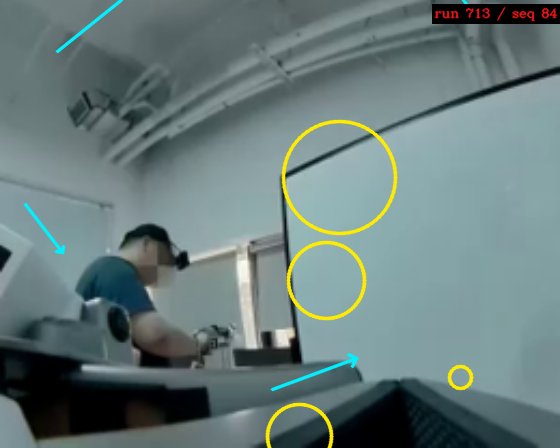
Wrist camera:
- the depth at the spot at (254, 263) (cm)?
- about 225.1 centimetres
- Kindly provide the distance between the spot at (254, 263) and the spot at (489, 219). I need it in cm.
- about 188.6 centimetres
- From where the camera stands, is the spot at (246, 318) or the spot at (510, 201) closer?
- the spot at (510, 201)
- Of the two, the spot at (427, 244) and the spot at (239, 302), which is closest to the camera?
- the spot at (427, 244)
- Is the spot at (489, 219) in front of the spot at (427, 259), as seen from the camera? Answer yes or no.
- yes
